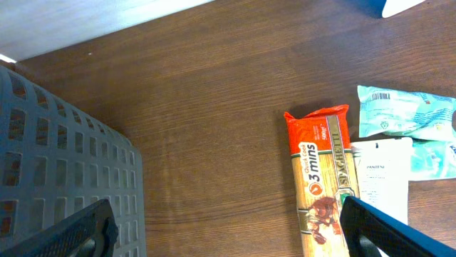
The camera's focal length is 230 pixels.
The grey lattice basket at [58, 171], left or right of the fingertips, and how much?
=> 15.8 centimeters left
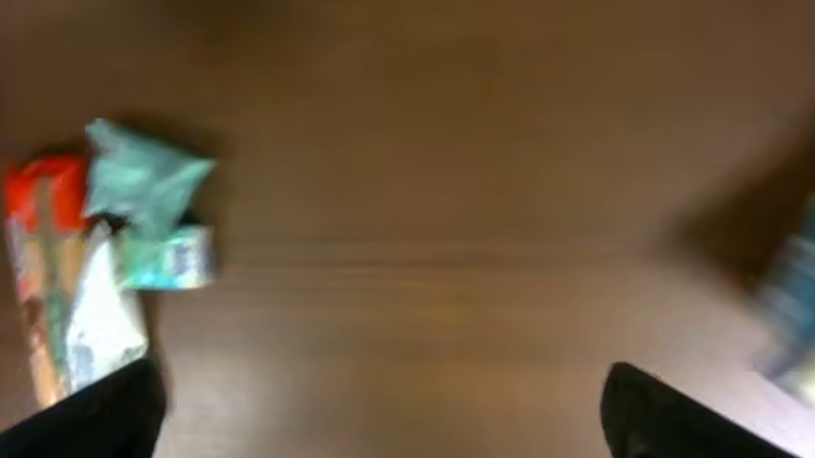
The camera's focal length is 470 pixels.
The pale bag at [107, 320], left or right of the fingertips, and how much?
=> 24.5 centimeters left
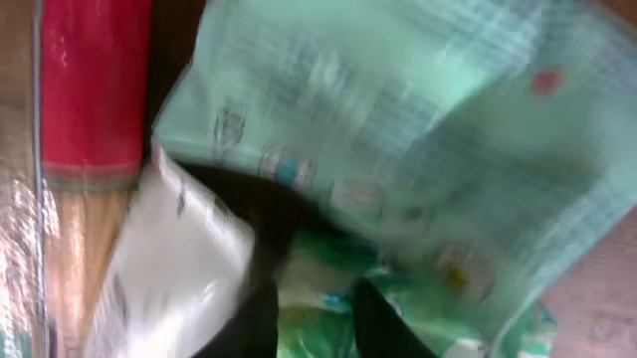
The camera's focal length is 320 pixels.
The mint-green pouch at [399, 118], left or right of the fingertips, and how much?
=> 1.9 centimeters right
